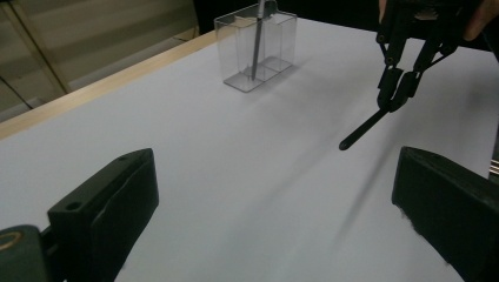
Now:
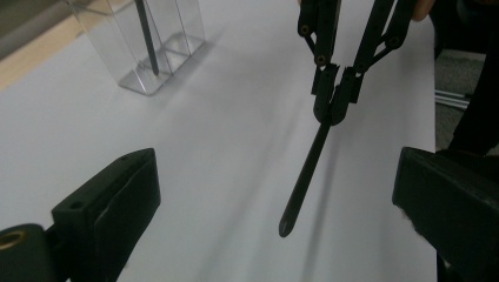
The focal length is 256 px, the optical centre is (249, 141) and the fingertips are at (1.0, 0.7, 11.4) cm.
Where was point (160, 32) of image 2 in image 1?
[265, 50]
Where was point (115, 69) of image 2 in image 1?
[226, 70]
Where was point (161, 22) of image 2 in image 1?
[267, 45]
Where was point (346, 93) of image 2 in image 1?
[405, 89]
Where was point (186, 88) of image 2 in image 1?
[273, 92]
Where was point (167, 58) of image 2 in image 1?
[263, 70]
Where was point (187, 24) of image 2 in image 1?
[284, 50]
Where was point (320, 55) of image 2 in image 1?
[390, 57]
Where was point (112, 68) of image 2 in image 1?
[224, 69]
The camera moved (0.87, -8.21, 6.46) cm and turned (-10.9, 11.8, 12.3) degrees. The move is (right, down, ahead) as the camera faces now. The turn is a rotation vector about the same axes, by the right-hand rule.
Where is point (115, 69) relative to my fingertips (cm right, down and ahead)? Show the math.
Same point in image 1: (226, 70)
Lens distortion: small
With the camera's turn undone = (226, 70) rotated by (10.9, -11.8, -12.3) degrees = (145, 23)
Parallax in y = 23 - 69 = -46 px
Pixels from centre = 23 - 141 = -118 px
Depth = (focal length × move down - pixels from centre × move ahead) / parallax = (256 × (-8.21) - (-118) × 6.46) / (-46) = (-2101.76 - (-762.28)) / (-46) = -1339.48 / (-46) = 29.1 cm
Right of the camera ≈ -15.4 cm
Down from the camera ≈ -8.2 cm
Offset = (right, down, depth) - fingertips = (-15.4, -8.2, 29.1) - (1.0, 0.7, 11.4) = (-16.4, -8.9, 17.7) cm
Between the fingers? no
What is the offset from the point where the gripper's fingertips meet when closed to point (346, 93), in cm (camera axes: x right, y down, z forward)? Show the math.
Same point in image 1: (405, 89)
Lens distortion: small
With the camera's turn undone = (405, 89) rotated by (10.9, -11.8, -12.3) degrees = (329, 17)
Parallax in y = 17 - 93 = -76 px
Pixels from centre = 17 - 141 = -124 px
Depth = (focal length × move down - pixels from centre × move ahead) / parallax = (256 × (-8.21) - (-124) × 6.46) / (-76) = (-2101.76 - (-801.04)) / (-76) = -1300.72 / (-76) = 17.1 cm
Right of the camera = (x - centre x) × depth / focal length = (346 - 249) × 17.1 / 256 = 6.5 cm
Down from the camera = (y - centre y) × depth / focal length = (93 - 141) × 17.1 / 256 = -3.2 cm
Offset = (right, down, depth) - fingertips = (6.5, -3.2, 17.1) - (1.0, 0.7, 11.4) = (5.5, -3.9, 5.7) cm
Between the fingers? no
